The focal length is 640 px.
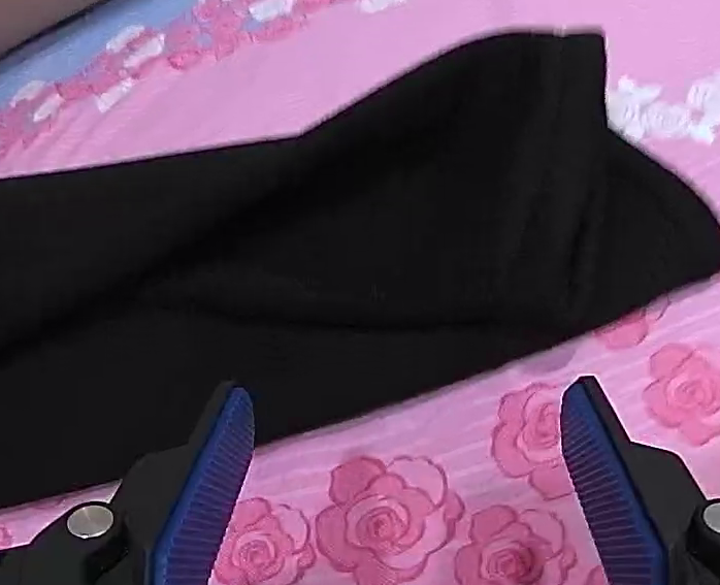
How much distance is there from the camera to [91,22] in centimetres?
52.7

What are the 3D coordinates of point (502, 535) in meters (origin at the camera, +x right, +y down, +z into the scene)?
(0.034, 0.060, 0.146)

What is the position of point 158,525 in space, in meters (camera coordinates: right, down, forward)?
(-0.028, 0.033, 0.082)

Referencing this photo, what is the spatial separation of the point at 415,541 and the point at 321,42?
0.298 meters

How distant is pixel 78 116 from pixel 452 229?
1.020 ft

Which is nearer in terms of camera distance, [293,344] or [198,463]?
[198,463]

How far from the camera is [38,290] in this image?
23.1 cm

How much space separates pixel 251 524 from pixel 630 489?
0.381 feet

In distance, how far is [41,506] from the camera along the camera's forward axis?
0.189 metres

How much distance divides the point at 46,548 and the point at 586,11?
0.334 m

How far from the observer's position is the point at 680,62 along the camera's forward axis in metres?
0.250

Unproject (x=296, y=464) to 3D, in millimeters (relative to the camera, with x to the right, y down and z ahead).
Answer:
(-19, 50, 179)

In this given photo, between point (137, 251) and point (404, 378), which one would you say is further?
point (137, 251)

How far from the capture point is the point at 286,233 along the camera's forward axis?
8.96 inches

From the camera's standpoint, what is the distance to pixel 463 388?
18.0 cm

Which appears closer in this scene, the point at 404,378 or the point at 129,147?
the point at 404,378

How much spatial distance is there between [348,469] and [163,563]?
0.331 ft

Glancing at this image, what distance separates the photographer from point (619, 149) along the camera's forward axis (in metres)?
0.206

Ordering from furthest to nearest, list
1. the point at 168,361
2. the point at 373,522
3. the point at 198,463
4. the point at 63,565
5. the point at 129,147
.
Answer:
the point at 129,147, the point at 168,361, the point at 373,522, the point at 198,463, the point at 63,565

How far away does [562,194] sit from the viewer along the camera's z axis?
7.74 inches

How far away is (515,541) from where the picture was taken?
14.4cm

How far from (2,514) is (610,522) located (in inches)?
7.83

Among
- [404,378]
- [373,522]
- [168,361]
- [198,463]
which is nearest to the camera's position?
[198,463]
